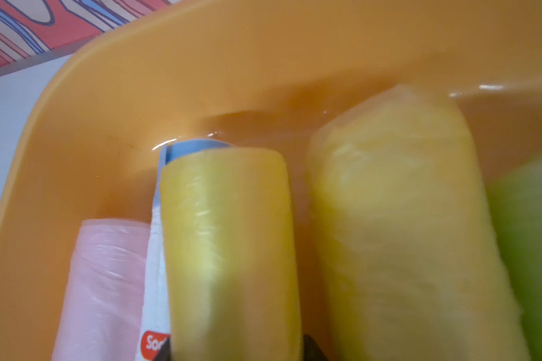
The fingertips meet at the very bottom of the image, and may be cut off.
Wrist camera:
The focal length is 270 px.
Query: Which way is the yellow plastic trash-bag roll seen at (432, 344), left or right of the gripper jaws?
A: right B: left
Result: A: right
